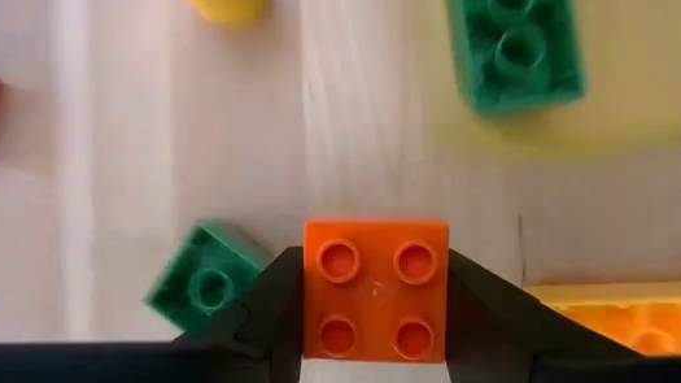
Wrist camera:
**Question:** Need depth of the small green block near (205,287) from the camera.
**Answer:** 127 millimeters

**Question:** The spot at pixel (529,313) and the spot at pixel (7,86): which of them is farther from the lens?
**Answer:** the spot at pixel (7,86)

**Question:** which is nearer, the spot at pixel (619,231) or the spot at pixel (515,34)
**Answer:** the spot at pixel (515,34)

